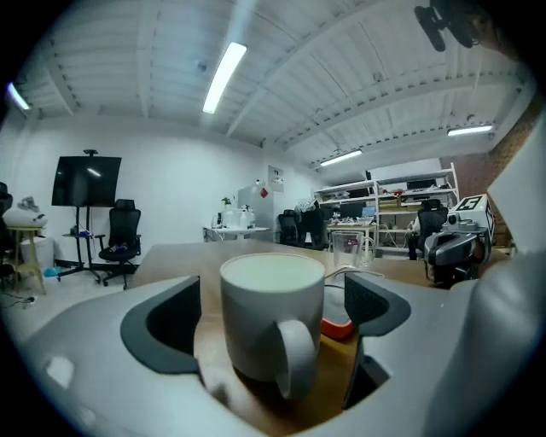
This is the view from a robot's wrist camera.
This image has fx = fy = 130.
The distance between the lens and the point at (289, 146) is 3.30 meters.
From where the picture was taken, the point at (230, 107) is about 1.99 meters away.
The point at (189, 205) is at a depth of 2.15 meters.
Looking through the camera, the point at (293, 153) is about 3.84 meters away.
